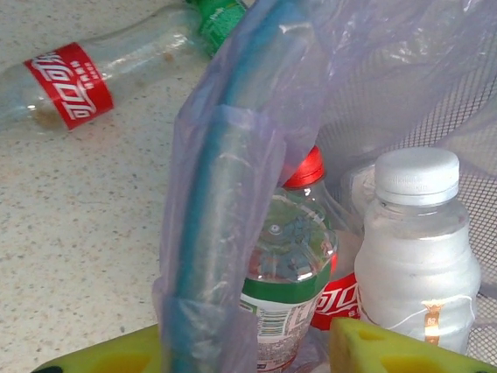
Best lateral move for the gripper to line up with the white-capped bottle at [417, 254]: right.
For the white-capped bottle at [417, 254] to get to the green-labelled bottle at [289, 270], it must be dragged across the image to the left.
